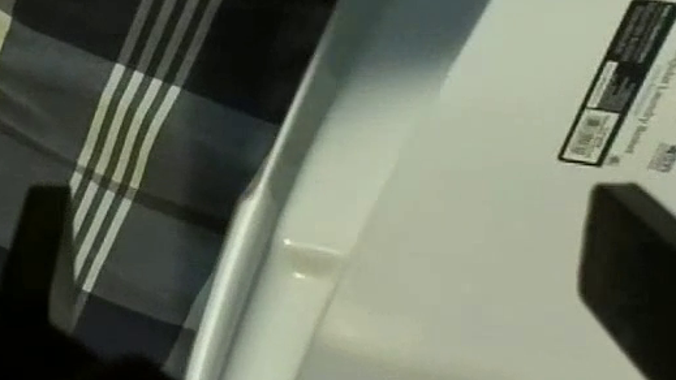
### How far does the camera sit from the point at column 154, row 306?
56.9 centimetres from the camera.

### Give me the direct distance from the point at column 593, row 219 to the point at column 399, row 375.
~47.2 centimetres

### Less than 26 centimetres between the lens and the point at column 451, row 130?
No

